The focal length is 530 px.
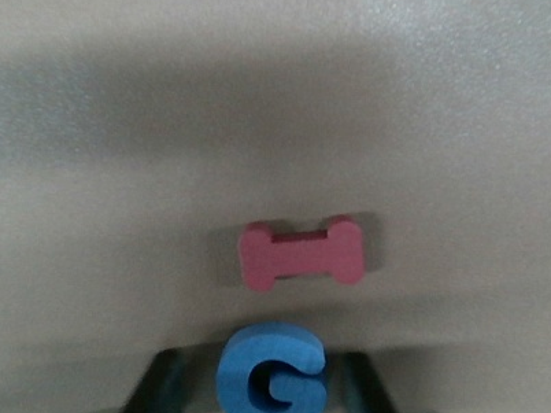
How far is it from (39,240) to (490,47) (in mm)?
132

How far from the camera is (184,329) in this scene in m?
0.154

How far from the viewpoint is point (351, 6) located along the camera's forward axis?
13.1 cm

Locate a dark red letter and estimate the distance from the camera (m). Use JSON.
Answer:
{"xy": [302, 255], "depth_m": 0.140}

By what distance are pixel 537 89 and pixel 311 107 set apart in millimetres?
59

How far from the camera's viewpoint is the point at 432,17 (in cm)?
13.0

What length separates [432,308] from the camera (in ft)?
0.486

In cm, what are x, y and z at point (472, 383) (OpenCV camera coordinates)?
(5.7, 5.1, 15.3)

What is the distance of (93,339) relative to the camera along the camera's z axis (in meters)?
0.156

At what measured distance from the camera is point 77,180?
0.478 ft

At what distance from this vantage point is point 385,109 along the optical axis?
5.36 inches

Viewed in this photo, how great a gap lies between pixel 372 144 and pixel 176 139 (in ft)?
0.170

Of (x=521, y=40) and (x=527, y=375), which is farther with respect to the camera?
(x=527, y=375)

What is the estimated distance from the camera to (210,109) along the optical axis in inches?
5.48

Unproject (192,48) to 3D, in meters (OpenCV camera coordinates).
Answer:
(-0.021, -0.041, 0.136)

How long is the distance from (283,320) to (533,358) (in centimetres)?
7.3
